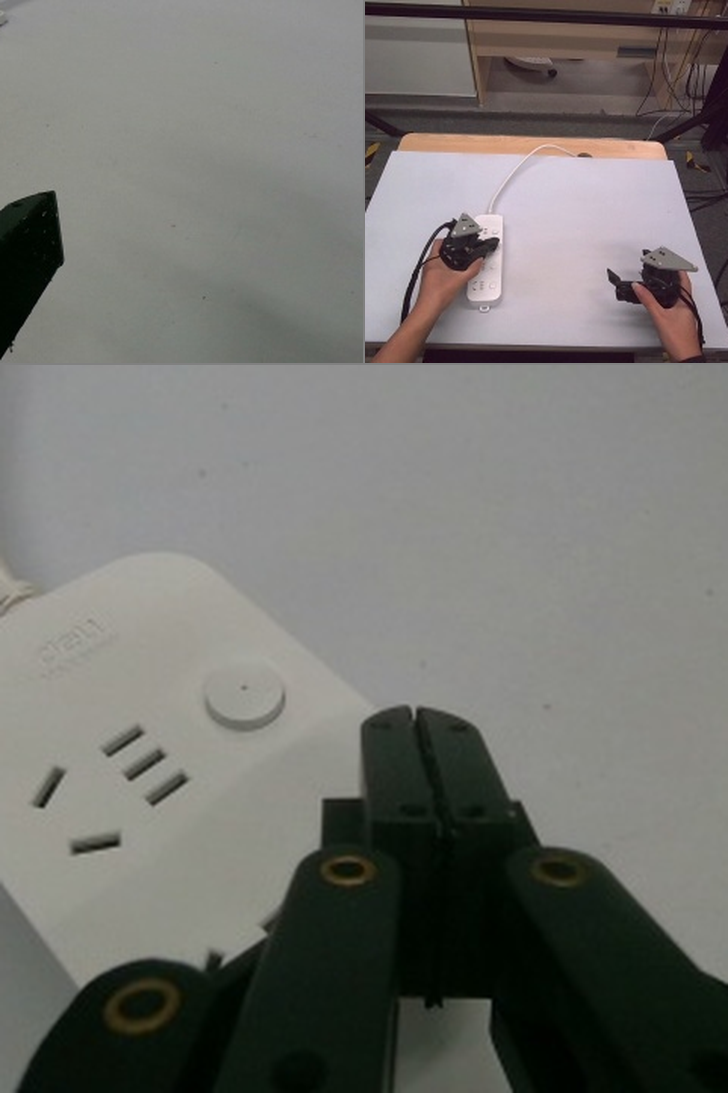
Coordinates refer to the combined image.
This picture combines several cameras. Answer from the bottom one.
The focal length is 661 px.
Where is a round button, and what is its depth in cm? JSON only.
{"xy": [243, 694], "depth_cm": 12.0}
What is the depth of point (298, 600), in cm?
17.9
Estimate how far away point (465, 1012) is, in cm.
10.3
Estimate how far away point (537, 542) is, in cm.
20.1
